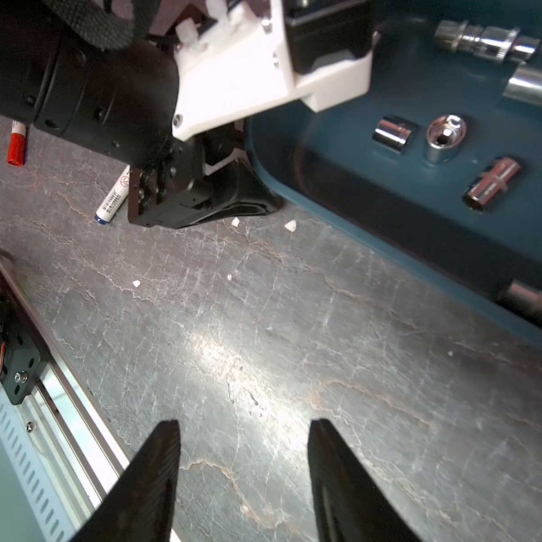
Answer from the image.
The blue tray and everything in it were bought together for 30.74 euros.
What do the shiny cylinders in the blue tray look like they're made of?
They seem to be made of shiny, polished metal.
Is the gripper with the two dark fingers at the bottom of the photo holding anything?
No, nothing
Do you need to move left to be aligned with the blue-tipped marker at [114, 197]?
Yes.
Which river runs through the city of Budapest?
The Danube runs through Budapest.
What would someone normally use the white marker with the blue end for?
It is normally used for writing or drawing.
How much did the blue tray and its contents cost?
30.74 euros
